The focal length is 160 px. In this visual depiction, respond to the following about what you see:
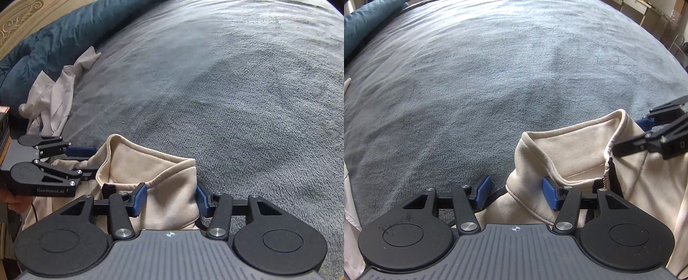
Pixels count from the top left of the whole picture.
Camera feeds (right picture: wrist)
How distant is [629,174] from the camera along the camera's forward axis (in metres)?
0.144

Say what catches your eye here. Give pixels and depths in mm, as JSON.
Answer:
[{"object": "cream zip-neck sweatshirt", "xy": [569, 154], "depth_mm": 162}, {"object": "grey fleece blanket", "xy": [495, 75], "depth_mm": 221}]

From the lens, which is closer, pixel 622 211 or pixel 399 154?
pixel 622 211

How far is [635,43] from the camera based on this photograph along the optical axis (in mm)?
341

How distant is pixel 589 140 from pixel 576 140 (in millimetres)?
16

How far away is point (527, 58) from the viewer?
241 millimetres

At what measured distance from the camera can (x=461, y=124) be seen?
0.185 meters

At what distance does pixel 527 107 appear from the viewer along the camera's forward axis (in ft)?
0.649

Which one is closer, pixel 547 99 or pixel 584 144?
pixel 584 144

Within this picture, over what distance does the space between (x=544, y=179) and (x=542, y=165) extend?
0.052 feet

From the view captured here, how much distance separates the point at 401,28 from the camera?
35.1cm

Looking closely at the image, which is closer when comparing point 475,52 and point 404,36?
point 475,52

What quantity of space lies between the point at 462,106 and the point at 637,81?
0.329 meters

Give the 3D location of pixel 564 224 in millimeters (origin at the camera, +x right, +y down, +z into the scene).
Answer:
(21, 37, 65)

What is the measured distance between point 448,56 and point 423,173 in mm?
209

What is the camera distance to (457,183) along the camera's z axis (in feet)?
0.514

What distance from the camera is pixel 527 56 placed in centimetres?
24.5

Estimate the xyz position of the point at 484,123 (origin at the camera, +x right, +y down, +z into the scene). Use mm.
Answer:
(-39, -23, 187)
